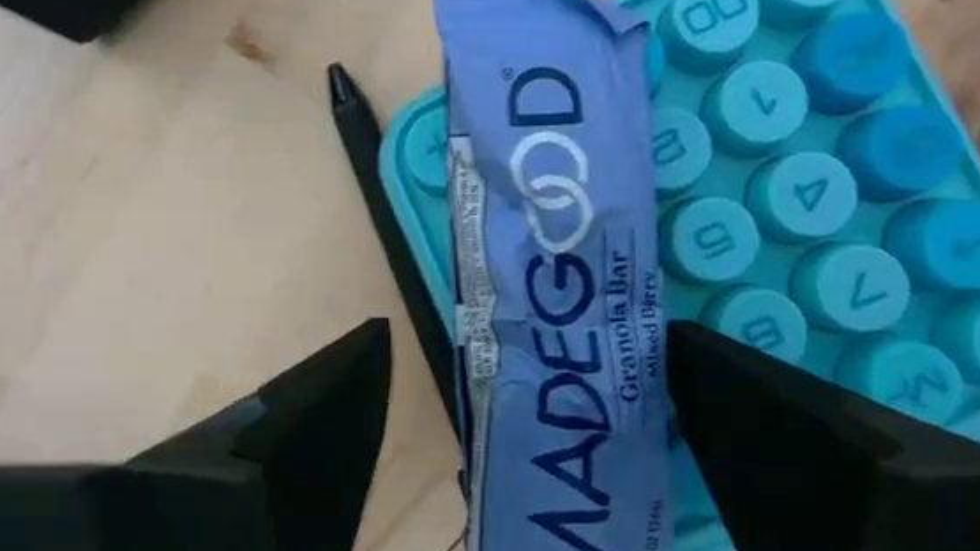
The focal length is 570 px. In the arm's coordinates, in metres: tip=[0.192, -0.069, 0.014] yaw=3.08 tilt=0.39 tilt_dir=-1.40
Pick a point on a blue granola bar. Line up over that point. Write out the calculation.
Blue granola bar: at (557, 225)
Going straight down, the gripper lands at: (534, 346)
Error right in the picture ≈ 0.004 m
Error up in the picture ≈ 0.022 m
Picture right, in the arm's axes = (cos(yaw), sin(yaw)) = (cos(3.08), sin(3.08)) = (-0.998, 0.062)
Picture up, in the arm's axes = (-sin(yaw), cos(yaw)) = (-0.062, -0.998)
Move = error right * picture right + error up * picture up = 0.004 * (-0.998, 0.062) + 0.022 * (-0.062, -0.998) = (-0.005, -0.022) m
Target = tip + move = (0.192, -0.069) + (-0.005, -0.022) = (0.187, -0.091) m
Distance to move = sqrt((-0.005)^2 + (-0.022)^2) = 0.023 m
Lined up to begin with (within 0.02 m)? 0.023 >= 0.02, so no
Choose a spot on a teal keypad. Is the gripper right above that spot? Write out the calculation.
Teal keypad: at (813, 188)
Going straight down, the gripper lands at: (534, 346)
Error right in the picture ≈ 0.052 m
Error up in the picture ≈ 0.030 m
Picture right, in the arm's axes = (cos(yaw), sin(yaw)) = (cos(3.08), sin(3.08)) = (-0.998, 0.062)
Picture up, in the arm's axes = (-sin(yaw), cos(yaw)) = (-0.062, -0.998)
Move = error right * picture right + error up * picture up = 0.052 * (-0.998, 0.062) + 0.030 * (-0.062, -0.998) = (-0.054, -0.027) m
Target = tip + move = (0.192, -0.069) + (-0.054, -0.027) = (0.138, -0.096) m
Distance to move = sqrt((-0.054)^2 + (-0.027)^2) = 0.060 m
Lined up (within 0.02 m)? 0.060 >= 0.02, so no
